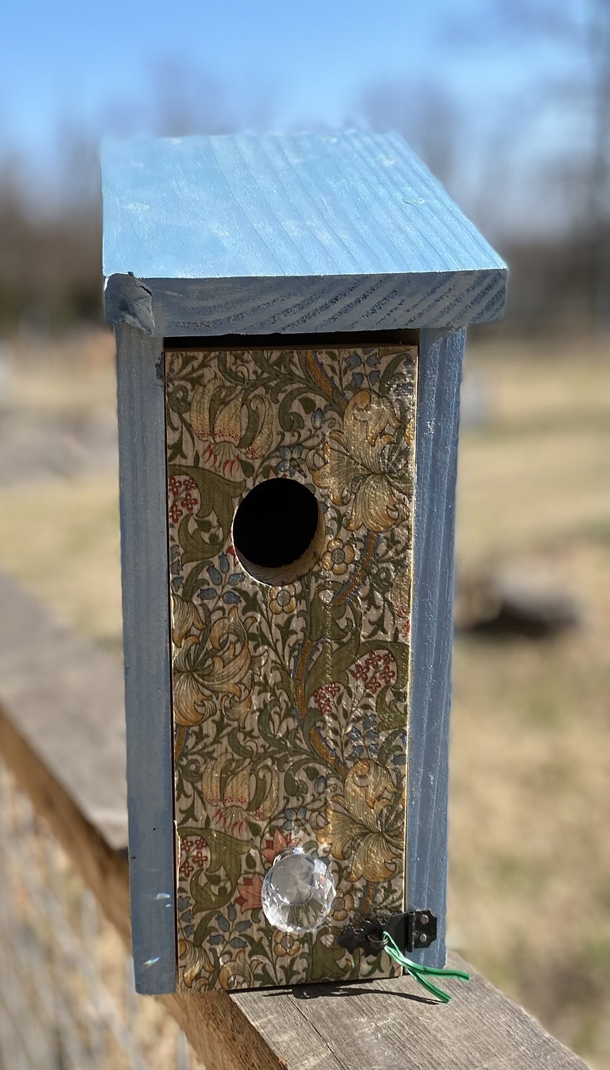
- the blue painted roof at (292, 219) depth value: 0.574 metres
- depth reading for the spot at (249, 874): 0.585 metres
- the spot at (145, 789) distance from viewpoint: 0.575 metres
- depth to the green wire at (421, 969): 0.583 metres
- depth reading for the spot at (221, 897): 0.585 metres
- the spot at (282, 270) z distance from camera: 0.537 metres
